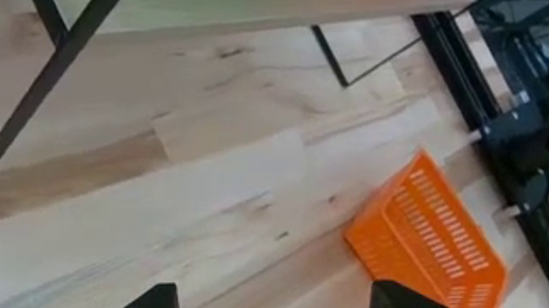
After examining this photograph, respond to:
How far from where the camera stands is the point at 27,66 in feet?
1.152

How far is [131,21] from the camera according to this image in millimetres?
225

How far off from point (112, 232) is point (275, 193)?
0.510 feet

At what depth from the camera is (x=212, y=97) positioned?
45.3cm

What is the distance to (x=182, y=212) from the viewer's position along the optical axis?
384mm

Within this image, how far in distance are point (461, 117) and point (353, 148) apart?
253mm

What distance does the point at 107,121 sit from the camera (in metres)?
0.375

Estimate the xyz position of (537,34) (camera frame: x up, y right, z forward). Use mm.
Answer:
(542, 1208, 2718)

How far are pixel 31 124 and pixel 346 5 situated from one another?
0.208 meters

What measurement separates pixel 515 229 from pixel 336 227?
1.124 feet

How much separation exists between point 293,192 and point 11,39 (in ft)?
0.811

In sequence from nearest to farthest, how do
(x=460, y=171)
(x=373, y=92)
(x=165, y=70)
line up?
(x=165, y=70) < (x=373, y=92) < (x=460, y=171)

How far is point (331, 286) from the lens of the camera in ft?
1.490

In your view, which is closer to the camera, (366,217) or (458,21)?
(366,217)

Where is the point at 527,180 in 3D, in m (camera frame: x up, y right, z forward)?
(-0.035, 0.320, 0.729)

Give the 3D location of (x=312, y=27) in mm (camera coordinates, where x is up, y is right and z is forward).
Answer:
(130, 38, 593)

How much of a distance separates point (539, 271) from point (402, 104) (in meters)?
0.289

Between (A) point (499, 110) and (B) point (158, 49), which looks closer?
(B) point (158, 49)

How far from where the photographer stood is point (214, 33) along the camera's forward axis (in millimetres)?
269

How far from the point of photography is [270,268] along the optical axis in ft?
1.371

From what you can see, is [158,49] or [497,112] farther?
[497,112]

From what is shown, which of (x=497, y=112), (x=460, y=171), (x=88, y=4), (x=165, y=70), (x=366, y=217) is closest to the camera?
(x=88, y=4)

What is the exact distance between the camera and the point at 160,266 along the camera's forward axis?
0.354 meters
